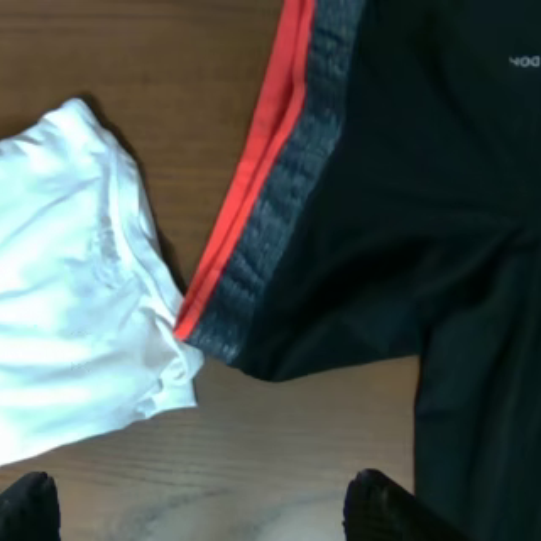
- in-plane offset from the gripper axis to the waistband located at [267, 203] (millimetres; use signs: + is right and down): (50, 46)
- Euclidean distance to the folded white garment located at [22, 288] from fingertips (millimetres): 305
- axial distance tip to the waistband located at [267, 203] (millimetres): 346
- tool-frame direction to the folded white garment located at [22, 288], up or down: down
